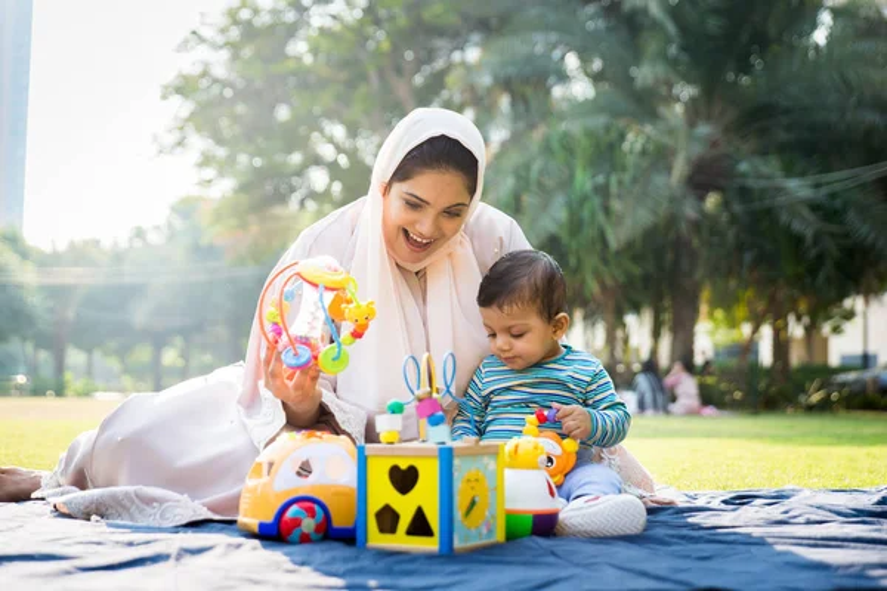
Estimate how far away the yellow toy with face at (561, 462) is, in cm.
314.1
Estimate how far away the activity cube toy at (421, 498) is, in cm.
252.9
